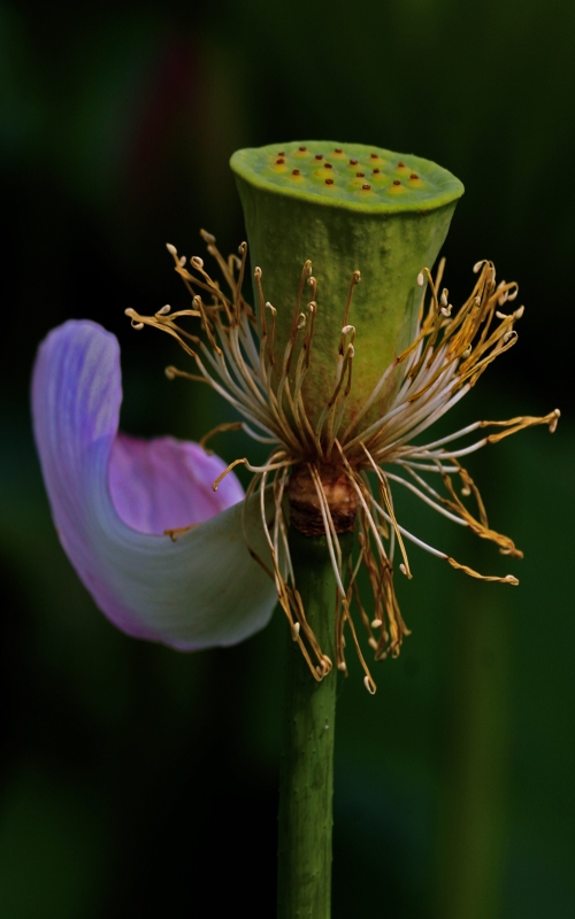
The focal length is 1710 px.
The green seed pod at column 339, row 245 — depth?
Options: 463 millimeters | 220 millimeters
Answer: 220 millimeters
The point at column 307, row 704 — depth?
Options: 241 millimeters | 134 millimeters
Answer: 241 millimeters
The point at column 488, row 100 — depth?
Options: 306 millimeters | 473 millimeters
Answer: 306 millimeters
